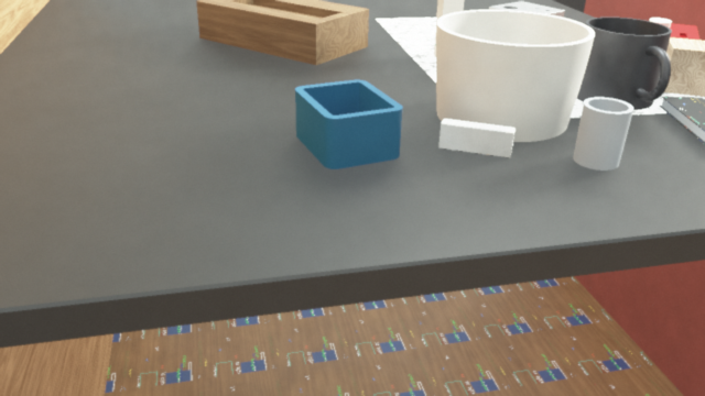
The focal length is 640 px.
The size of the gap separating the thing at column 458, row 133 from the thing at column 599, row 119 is 2in.
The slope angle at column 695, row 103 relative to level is 0 degrees.
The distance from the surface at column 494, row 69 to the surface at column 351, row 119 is 6in.
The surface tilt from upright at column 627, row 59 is 0 degrees.
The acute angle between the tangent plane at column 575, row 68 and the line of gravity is 5 degrees.
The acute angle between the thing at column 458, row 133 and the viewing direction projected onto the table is 74 degrees.
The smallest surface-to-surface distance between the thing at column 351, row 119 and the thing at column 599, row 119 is 6in.
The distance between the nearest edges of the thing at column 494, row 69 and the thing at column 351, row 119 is 3in.
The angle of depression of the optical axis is 28 degrees.
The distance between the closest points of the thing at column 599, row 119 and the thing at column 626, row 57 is 5in.
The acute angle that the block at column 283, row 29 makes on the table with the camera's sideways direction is 35 degrees.
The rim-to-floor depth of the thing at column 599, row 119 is 2in.
